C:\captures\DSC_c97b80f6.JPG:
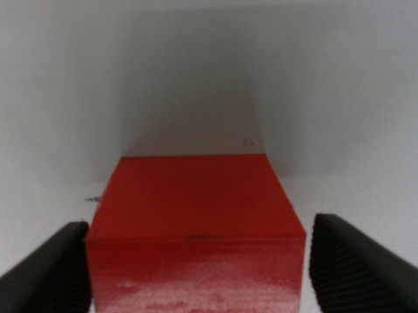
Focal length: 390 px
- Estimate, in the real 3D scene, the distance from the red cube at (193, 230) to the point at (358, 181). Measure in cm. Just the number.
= 7.4
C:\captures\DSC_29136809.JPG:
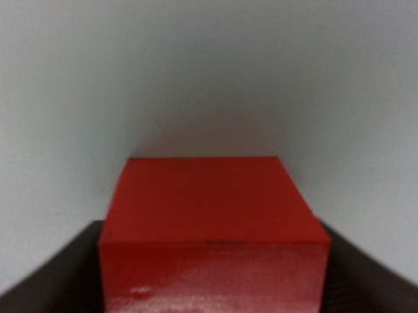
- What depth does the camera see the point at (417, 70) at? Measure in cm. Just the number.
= 12.6
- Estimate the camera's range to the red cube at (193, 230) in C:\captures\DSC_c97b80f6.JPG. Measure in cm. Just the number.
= 9.8
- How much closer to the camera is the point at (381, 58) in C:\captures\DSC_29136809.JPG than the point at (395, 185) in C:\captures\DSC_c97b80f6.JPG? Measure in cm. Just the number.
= 2.1
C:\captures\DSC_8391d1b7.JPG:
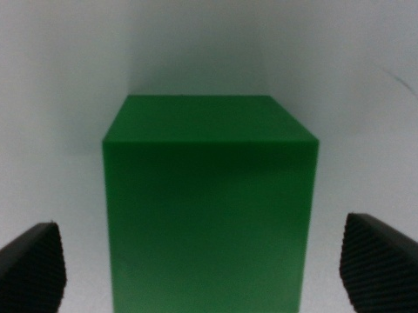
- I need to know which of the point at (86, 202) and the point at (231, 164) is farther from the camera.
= point at (86, 202)
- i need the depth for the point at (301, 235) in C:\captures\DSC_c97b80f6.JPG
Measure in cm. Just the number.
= 9.8
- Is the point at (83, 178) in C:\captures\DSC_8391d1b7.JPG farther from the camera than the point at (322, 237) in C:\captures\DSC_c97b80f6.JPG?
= yes
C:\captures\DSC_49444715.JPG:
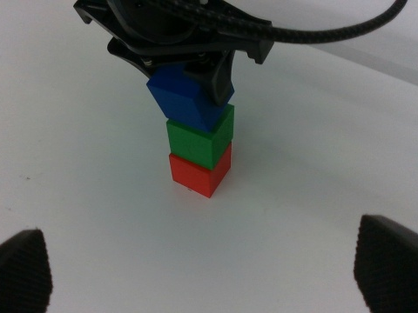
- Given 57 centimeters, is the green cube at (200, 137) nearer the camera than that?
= yes
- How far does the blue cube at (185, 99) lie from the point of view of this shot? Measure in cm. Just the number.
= 31.0
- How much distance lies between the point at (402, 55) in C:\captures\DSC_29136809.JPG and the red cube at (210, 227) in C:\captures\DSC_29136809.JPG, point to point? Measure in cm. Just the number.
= 8.2
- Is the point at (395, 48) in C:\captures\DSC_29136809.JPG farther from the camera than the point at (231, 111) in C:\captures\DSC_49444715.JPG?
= no
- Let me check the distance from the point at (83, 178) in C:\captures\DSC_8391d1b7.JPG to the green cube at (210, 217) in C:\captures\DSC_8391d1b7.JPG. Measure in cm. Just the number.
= 7.1
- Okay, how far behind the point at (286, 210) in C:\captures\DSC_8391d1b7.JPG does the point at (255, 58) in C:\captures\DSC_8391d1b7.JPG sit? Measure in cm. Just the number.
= 3.3
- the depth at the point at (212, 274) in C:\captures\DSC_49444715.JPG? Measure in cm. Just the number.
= 39.2
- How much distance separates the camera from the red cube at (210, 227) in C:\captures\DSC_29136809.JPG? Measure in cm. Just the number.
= 9.2
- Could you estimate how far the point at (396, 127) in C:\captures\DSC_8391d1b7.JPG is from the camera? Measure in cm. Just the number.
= 17.6
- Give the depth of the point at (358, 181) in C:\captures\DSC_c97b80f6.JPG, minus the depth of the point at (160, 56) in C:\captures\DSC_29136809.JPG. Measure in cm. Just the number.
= 2.8
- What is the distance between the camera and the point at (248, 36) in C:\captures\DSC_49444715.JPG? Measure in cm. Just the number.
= 25.2
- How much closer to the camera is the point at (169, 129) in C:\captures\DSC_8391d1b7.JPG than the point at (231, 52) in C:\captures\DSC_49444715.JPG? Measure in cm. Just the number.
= 17.4
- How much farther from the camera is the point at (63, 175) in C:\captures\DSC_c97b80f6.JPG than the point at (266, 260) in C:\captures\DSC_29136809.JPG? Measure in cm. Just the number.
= 4.9
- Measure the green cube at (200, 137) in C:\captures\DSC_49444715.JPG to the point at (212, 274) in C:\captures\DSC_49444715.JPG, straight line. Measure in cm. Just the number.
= 13.7
